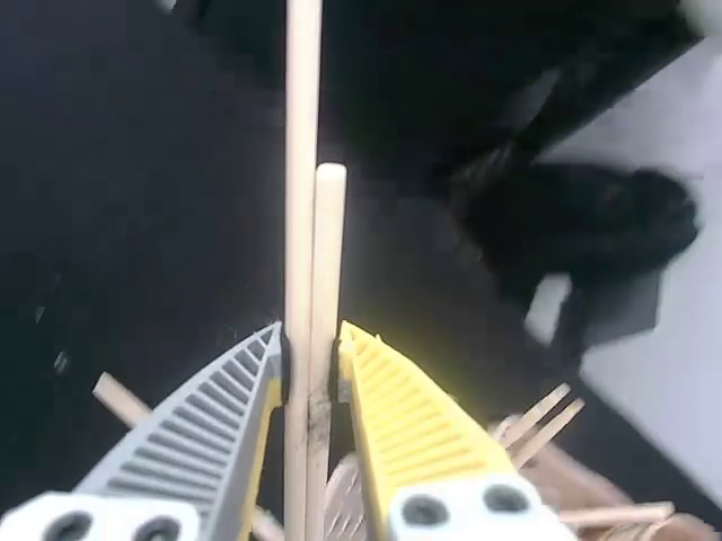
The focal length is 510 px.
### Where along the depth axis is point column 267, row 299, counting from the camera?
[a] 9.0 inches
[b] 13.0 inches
b

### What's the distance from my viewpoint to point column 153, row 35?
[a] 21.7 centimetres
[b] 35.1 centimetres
b

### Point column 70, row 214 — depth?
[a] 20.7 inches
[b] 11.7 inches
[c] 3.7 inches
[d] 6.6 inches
b

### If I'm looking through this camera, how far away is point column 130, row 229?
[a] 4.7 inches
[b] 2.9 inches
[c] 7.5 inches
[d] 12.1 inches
d

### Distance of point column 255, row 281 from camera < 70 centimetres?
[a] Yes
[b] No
a

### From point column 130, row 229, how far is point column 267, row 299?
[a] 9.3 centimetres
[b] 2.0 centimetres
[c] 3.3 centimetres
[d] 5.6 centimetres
a

